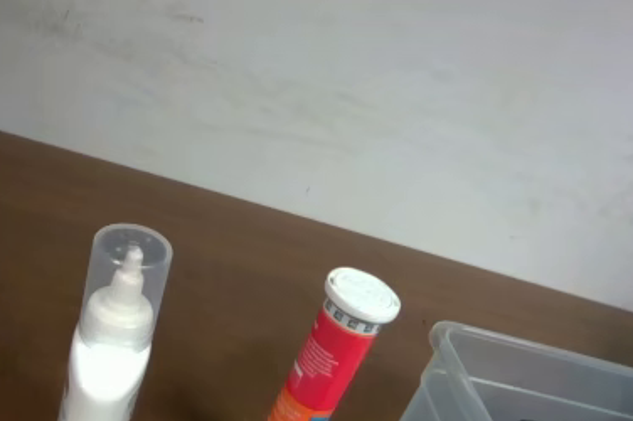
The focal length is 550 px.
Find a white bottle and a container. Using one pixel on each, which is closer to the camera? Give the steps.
White bottle: at (133, 251), depth ≈ 20.1 cm
Container: at (500, 379), depth ≈ 32.7 cm
Depths: 20.1 < 32.7
Closer: white bottle
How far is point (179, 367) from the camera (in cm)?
36.4
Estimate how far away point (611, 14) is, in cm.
55.0
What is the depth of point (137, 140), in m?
0.594
